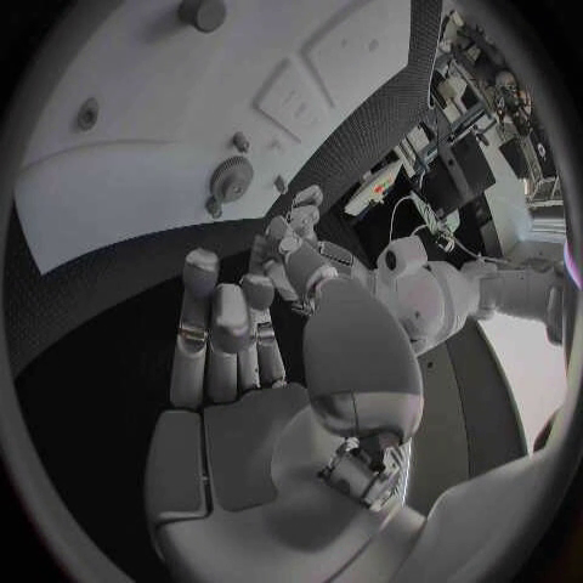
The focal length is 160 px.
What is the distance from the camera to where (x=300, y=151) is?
0.231 meters

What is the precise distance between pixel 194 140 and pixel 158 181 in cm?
4.9

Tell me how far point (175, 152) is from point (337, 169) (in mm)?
382

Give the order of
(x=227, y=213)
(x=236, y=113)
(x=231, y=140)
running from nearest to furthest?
(x=236, y=113) → (x=231, y=140) → (x=227, y=213)

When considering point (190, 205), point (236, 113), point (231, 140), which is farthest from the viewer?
point (190, 205)

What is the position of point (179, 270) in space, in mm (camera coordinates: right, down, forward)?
(-217, -34, 287)

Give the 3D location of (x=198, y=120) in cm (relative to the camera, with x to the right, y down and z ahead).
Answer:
(-7.7, -11.9, 10.1)

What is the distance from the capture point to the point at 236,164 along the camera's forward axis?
16.4 centimetres

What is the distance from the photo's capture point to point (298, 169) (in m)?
0.273

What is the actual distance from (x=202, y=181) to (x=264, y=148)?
8.7 centimetres

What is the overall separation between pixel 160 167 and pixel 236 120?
0.269ft

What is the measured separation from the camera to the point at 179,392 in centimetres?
7.7

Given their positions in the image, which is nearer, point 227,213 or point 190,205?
point 190,205

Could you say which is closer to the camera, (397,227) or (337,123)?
(337,123)

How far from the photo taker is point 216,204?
0.648 feet

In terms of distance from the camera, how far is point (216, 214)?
0.203 metres

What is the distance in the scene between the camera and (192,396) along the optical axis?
0.260ft

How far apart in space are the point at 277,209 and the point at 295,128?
7.98 inches

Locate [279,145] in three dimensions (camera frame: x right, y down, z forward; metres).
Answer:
(-0.009, -0.162, 0.193)

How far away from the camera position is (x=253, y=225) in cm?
36.2

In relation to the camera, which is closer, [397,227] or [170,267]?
[170,267]

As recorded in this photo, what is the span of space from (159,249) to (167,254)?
0.073ft

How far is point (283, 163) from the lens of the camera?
235mm
